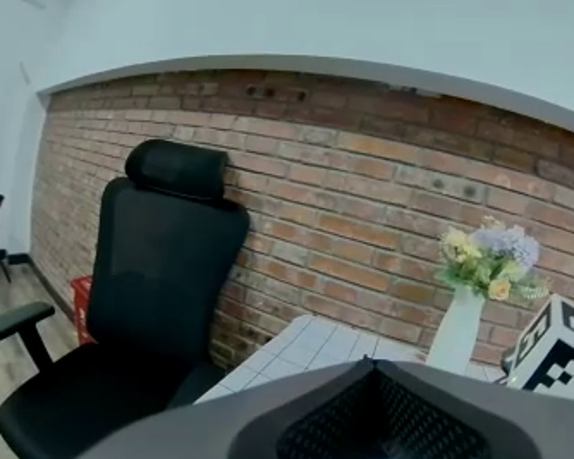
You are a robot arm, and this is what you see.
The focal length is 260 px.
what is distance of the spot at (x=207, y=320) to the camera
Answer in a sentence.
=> The estimated depth of the spot at (x=207, y=320) from the camera is 781 mm.
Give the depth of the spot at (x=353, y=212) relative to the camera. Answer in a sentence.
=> Along the camera's viewing axis, the spot at (x=353, y=212) is 676 mm out.
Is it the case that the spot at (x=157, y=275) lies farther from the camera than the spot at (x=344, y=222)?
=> Yes.
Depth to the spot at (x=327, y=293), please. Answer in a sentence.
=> In this image, the depth of the spot at (x=327, y=293) is roughly 717 mm.
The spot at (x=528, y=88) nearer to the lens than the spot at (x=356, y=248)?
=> Yes.
